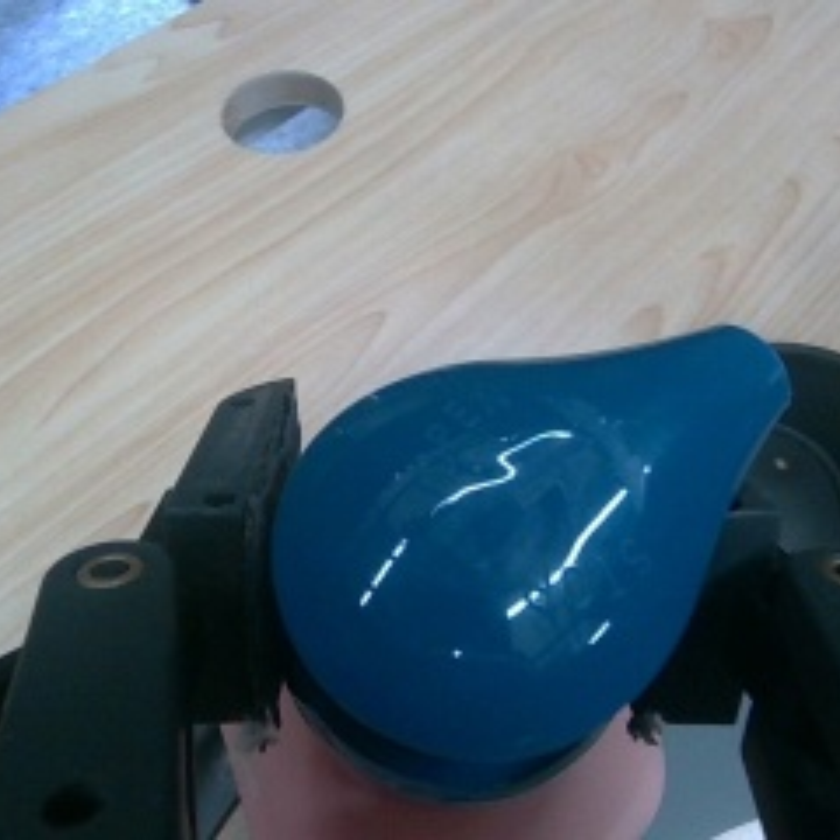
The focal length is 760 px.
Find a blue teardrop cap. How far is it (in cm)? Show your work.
Pixel: (509, 495)
Edges: (281, 608), (710, 545)
Span in pixels = √((710 - 281)² + (608 - 545)²) = 434 px
True span ≈ 4.2 cm
Distance from the camera = focal length × true span / span in pixels = 760 × 4.2 / 434 = 7.4 cm
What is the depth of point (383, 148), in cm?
29.6
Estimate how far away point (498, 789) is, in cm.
7.7
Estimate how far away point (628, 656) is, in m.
0.069
